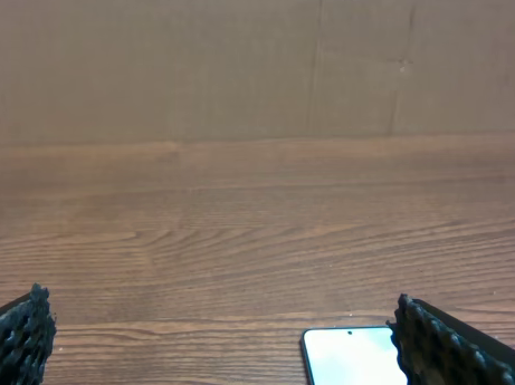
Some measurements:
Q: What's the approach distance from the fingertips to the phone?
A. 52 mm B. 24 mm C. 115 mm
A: C.
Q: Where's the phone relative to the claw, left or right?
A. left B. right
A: B.
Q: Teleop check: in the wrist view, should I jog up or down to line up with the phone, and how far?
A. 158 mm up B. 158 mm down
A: B.
